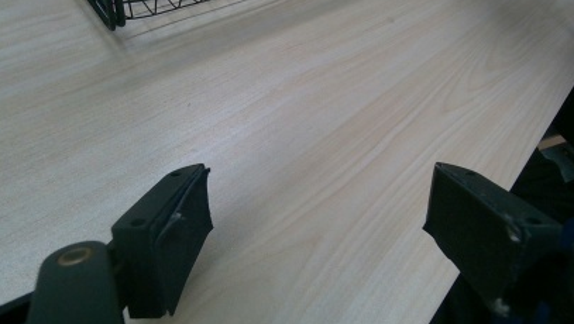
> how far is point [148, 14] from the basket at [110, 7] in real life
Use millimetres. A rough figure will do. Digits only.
21
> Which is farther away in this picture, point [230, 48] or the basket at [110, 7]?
point [230, 48]
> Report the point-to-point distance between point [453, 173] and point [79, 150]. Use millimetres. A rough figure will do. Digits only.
140
